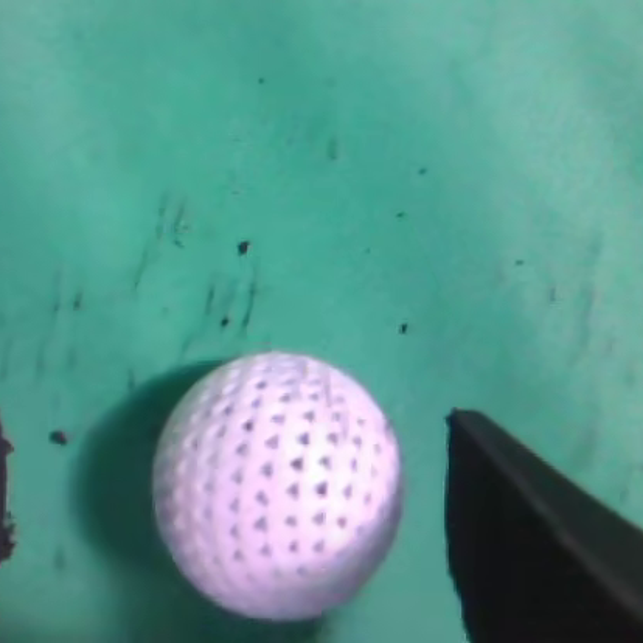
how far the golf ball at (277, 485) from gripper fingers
1.5 centimetres.

